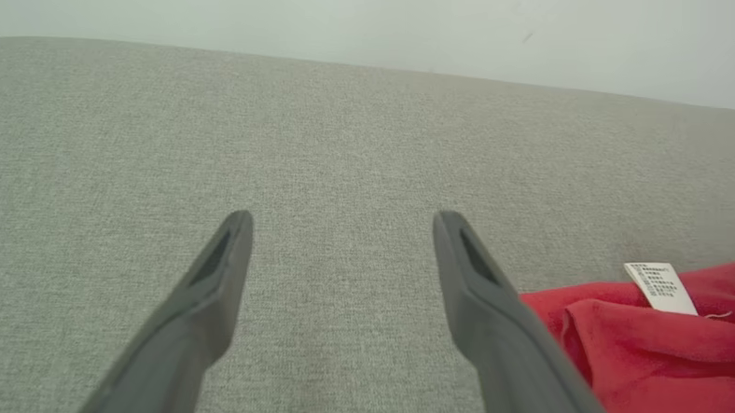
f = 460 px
depth of the surface at x=596, y=166
No need to be exact. -> 34 centimetres
Find the distance between the surface at x=422, y=139 and the camera. No need to be exact. -> 32 centimetres
The surface at x=152, y=248 is how far from the camera? No need to be exact. -> 22 centimetres
Can you measure the surface at x=596, y=166 to the surface at x=307, y=123? No need to be exact. -> 21 centimetres
Does the surface at x=290, y=222 or the surface at x=307, y=123 sit farther from the camera? -> the surface at x=307, y=123
Is the surface at x=381, y=7 at a shallower depth than the surface at x=305, y=254? True or false? -> false
How far are the surface at x=290, y=222 and the surface at x=305, y=254 from each other? No need to be exact. -> 2 centimetres
